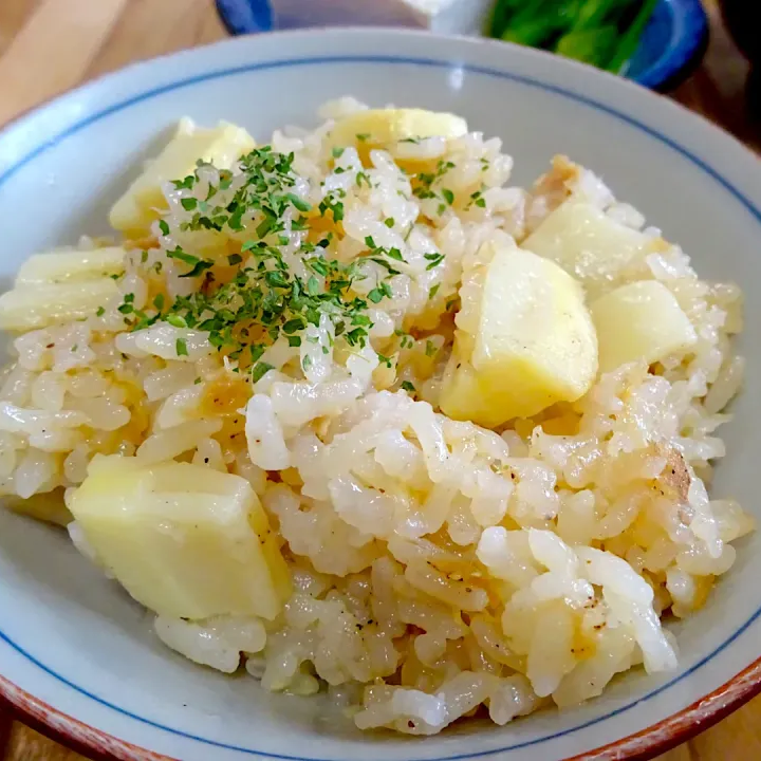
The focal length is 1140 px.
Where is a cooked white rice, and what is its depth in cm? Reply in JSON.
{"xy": [400, 475], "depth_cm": 13.2}
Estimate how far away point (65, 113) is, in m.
0.169
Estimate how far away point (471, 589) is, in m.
0.132
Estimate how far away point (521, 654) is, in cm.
13.2
